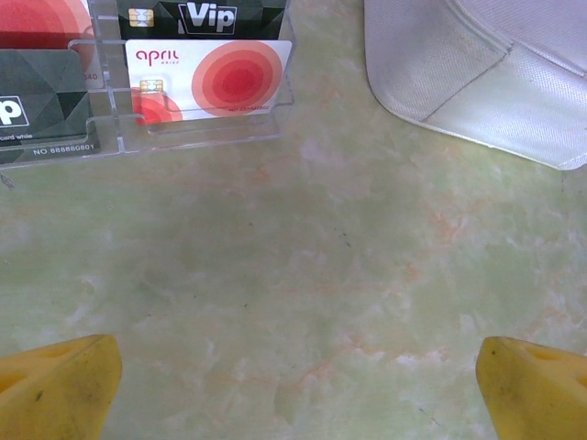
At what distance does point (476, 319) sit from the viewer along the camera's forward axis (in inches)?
10.17

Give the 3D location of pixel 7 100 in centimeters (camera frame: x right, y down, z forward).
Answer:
(-12.7, -5.3, 15.9)

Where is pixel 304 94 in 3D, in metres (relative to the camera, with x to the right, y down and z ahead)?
(0.008, -0.090, 0.260)

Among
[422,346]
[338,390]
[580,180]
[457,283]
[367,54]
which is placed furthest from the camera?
[580,180]

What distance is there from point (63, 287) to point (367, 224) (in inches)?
7.12

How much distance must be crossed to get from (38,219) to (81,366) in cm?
13.1

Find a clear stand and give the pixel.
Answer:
[197,137]

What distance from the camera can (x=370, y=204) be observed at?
0.253 m

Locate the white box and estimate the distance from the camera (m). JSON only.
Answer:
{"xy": [477, 73], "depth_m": 0.232}

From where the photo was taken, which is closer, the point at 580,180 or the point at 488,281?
the point at 488,281

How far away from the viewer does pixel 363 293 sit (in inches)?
9.11

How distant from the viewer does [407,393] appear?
22.3 centimetres

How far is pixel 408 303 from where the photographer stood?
242 mm

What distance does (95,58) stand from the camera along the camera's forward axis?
16.9 centimetres

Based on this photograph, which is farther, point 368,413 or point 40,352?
point 368,413

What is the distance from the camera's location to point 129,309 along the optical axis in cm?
18.1

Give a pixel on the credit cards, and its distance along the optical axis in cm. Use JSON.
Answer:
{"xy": [209, 78], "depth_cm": 19.7}

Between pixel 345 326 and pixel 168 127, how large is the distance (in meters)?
0.161

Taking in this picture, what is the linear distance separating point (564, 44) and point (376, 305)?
0.690ft

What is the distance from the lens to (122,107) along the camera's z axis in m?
0.208
